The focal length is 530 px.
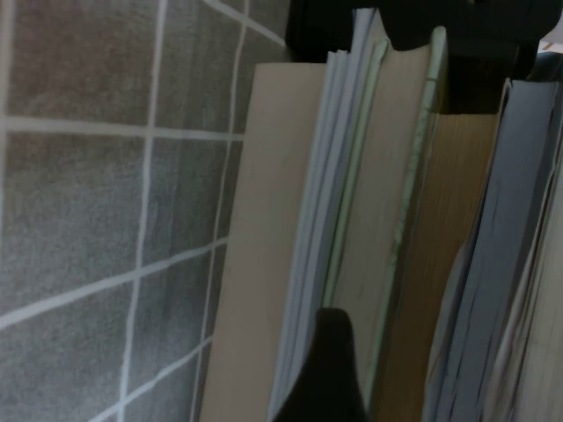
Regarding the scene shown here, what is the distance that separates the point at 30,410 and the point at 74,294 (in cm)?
2.9

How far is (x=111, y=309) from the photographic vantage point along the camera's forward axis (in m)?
0.149

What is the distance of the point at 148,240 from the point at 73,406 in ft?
0.162

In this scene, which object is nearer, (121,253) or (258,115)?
(121,253)

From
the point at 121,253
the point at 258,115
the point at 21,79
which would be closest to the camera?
the point at 21,79

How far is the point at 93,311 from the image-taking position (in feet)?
0.466

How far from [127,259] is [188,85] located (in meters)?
0.058

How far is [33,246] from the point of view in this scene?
0.120 m

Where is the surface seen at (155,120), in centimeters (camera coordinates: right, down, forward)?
(-3.7, -2.7, 15.4)

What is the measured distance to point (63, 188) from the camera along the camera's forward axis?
12.5 centimetres

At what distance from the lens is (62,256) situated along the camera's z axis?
128 millimetres

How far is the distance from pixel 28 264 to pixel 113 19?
0.063 meters

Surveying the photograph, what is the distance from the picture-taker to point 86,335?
14.1 centimetres

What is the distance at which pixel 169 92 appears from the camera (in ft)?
0.518

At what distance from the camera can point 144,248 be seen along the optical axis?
15.9 cm

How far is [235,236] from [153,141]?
7.1cm

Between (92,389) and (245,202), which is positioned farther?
(245,202)

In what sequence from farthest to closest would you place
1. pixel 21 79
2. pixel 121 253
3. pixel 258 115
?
pixel 258 115 > pixel 121 253 > pixel 21 79

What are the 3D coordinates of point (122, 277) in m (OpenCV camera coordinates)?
(-0.046, 0.018, 0.151)

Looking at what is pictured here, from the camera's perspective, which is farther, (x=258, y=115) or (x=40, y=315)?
(x=258, y=115)

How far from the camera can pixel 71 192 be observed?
5.04 inches

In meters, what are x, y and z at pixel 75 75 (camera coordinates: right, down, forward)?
(-0.048, -0.032, 0.123)
